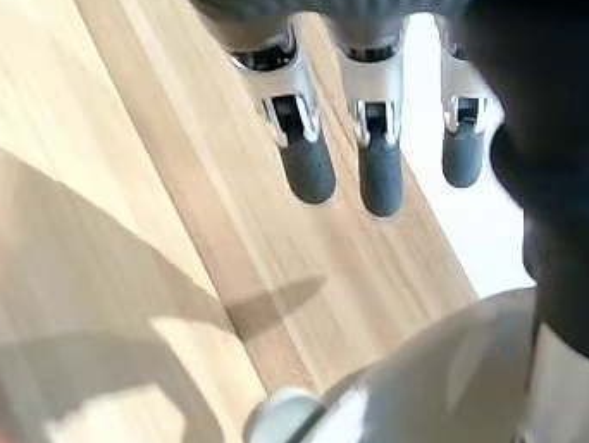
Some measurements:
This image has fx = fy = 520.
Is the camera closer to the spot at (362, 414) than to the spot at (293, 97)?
yes
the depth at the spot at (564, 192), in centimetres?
5.2
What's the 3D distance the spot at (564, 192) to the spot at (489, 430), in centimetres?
8.8
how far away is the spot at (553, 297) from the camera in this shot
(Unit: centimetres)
6.0
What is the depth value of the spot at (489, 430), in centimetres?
11.8
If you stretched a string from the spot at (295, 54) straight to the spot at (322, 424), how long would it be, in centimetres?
7.9
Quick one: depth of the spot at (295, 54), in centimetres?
11.9
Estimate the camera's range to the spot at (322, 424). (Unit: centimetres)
10.7
